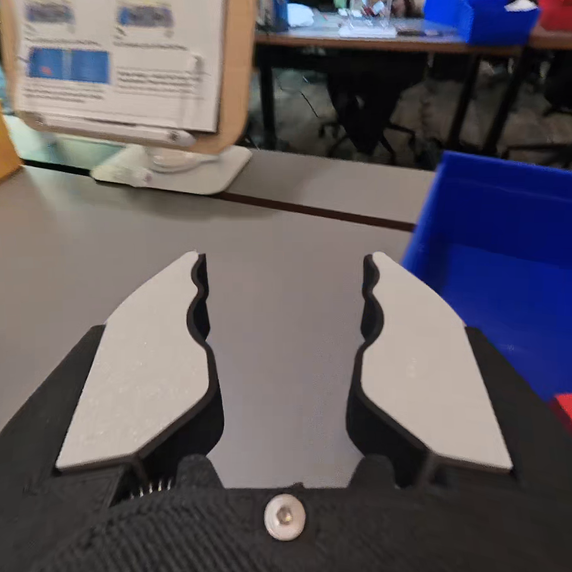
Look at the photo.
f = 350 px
- So how far away from us is the spot at pixel (538,122) in this picture?
- About 103.9 inches
- How far would I have to move to get from the spot at pixel (538,122) to the spot at pixel (112,91) in a straight line?
- About 128.2 inches
- What's nearer the camera in this picture, the spot at pixel (112,91) or the spot at pixel (342,376)?
- The spot at pixel (342,376)
- Distance of the spot at pixel (5,224) from the lens?
- About 18.0 inches
- Say the depth of the spot at pixel (360,204).
- About 19.0 inches
- Distance of the spot at pixel (5,224) relative to the spot at pixel (435,468)?
- About 22.5 inches
- How do the spot at pixel (435,468) and the spot at pixel (100,95) compare, which is closer to the camera?
- The spot at pixel (435,468)
